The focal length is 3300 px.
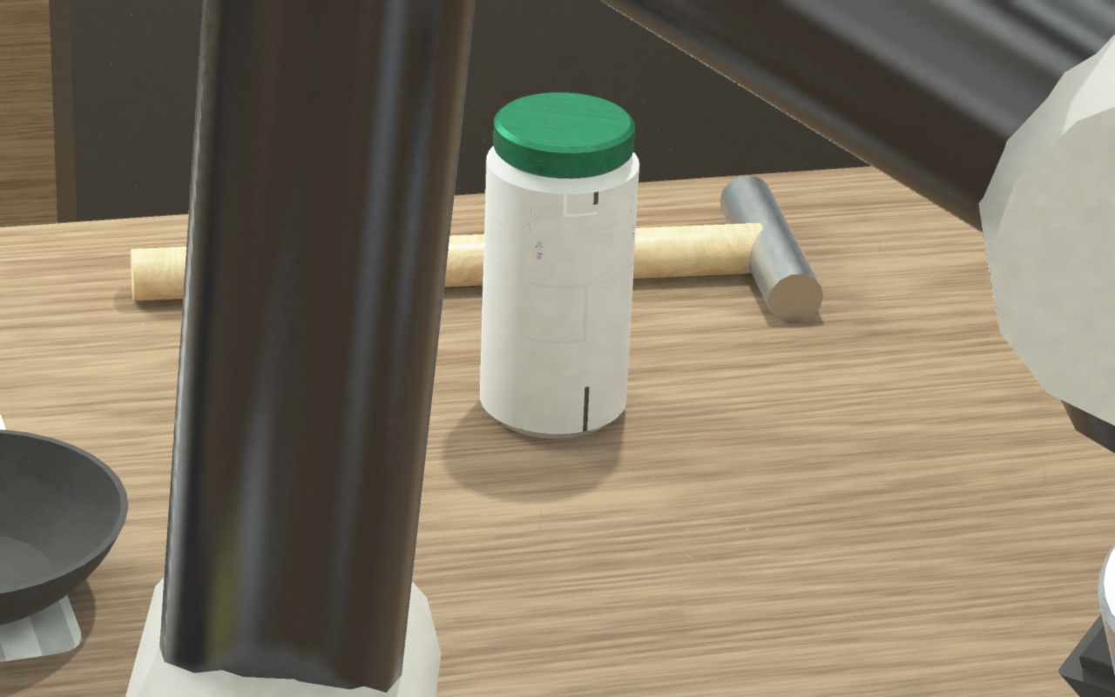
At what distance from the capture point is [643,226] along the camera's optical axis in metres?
1.665

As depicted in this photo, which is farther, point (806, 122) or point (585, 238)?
point (585, 238)

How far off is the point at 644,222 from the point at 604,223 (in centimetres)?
25.0

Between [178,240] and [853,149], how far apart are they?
2.625 feet

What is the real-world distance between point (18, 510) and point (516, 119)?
0.887 ft

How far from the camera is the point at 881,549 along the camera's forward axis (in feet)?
4.586

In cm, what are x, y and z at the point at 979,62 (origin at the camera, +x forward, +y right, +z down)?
(84.8, 10.9, -7.4)

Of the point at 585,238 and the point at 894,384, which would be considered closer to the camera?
the point at 585,238

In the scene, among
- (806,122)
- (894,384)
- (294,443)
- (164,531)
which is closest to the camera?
(806,122)

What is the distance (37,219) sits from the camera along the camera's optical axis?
3.083m

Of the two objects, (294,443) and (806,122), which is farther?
(294,443)

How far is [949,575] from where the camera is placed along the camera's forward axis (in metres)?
1.381

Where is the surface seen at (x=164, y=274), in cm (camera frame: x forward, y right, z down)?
(155.8, -18.6, -3.5)

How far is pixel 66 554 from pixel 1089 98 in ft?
2.089

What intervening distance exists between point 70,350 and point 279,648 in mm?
571

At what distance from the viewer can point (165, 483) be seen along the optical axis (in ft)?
4.672

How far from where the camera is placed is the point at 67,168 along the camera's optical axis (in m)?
2.716

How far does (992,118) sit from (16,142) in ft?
8.101

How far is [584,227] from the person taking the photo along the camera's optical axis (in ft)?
4.647

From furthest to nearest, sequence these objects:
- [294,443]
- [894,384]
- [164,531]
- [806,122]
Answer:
[894,384]
[164,531]
[294,443]
[806,122]

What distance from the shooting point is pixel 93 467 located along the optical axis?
136.1 centimetres

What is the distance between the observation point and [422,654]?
3.458 ft

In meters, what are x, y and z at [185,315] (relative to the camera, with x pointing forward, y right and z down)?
(0.960, -0.108, -0.010)
